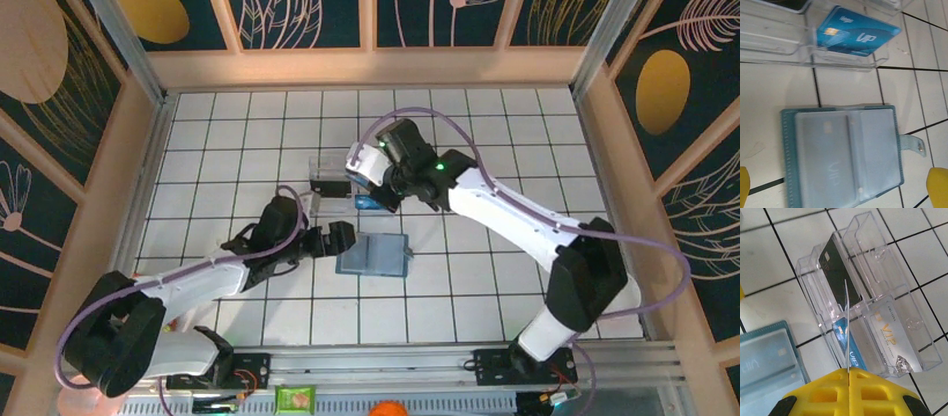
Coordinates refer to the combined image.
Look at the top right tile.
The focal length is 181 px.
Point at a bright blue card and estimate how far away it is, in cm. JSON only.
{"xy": [856, 34], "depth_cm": 17.2}
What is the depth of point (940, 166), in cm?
30.8
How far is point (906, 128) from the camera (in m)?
0.263
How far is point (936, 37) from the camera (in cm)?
38.1
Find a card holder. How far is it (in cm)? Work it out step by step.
Position in the image: (843, 159)
Endpoints: (852, 107), (856, 205)
Span in pixels = √((856 - 852)² + (205 - 107)²) = 98 px
True span ≈ 10.0 cm
Depth = focal length × true span / span in pixels = 181 × 10.0 / 98 = 18.5 cm
